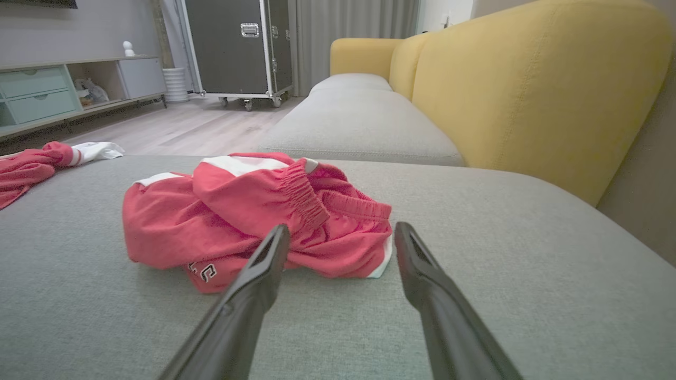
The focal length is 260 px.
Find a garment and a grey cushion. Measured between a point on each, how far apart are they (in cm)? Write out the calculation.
Garment: at (200, 217), depth ≈ 19.7 cm
Grey cushion: at (566, 286), depth ≈ 22.2 cm
Offset in the image plane ≈ 31.2 cm
Depth offset = 22.2 − 19.7 = 2.5 cm
Total distance = √(offset in the image plane² + depth offset²) = √(31.2² + 2.5²) = 31.3 cm
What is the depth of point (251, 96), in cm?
253.4
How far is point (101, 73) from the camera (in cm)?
213.7
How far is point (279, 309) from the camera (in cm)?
19.5
